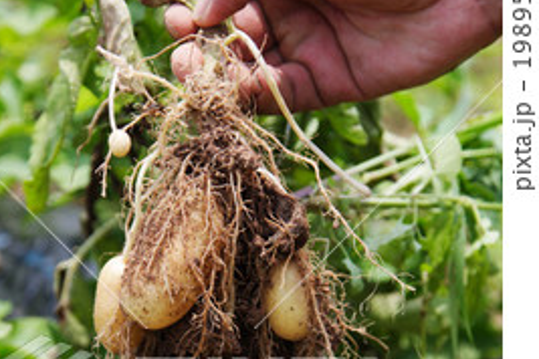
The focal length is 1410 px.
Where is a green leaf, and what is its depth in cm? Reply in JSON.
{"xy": [57, 117], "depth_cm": 91.3}
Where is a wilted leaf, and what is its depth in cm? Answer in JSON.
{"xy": [118, 27], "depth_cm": 84.9}
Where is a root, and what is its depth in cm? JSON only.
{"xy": [229, 309], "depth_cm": 82.2}
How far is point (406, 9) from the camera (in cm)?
90.0
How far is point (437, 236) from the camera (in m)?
0.92
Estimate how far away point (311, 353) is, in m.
0.84
